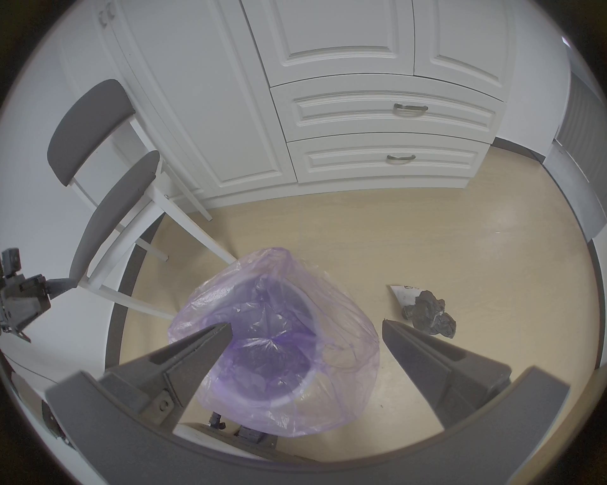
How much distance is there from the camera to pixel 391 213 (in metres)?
0.58

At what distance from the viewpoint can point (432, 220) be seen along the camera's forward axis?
53.0 centimetres

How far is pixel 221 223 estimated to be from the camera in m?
0.75

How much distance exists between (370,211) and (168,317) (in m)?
0.87

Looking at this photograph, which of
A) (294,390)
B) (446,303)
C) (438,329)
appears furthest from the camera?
(446,303)

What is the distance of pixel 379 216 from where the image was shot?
1.927ft

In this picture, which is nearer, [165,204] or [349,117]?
[165,204]

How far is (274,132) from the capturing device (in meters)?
0.46

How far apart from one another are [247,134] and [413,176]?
649 mm

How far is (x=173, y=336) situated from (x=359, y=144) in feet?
2.21

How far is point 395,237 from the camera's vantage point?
53.0 cm

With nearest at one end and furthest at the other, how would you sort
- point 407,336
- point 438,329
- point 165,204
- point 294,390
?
point 407,336 < point 294,390 < point 438,329 < point 165,204

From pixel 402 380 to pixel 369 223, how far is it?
517 millimetres

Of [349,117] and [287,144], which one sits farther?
[287,144]

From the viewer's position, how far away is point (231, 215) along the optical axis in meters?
0.76

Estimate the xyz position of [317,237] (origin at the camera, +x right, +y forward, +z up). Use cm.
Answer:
(5.2, 59.6, 1.9)

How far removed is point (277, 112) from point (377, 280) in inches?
23.42

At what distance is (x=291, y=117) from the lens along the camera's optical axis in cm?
41.5

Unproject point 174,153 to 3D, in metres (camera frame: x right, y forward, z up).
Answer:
(-0.517, 0.498, 0.356)

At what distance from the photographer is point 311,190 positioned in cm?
69.6

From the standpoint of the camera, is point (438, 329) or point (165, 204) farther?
point (165, 204)

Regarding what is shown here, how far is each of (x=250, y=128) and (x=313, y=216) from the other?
0.40m

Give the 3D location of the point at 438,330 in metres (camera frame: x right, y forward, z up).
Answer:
(0.285, 0.257, -0.184)
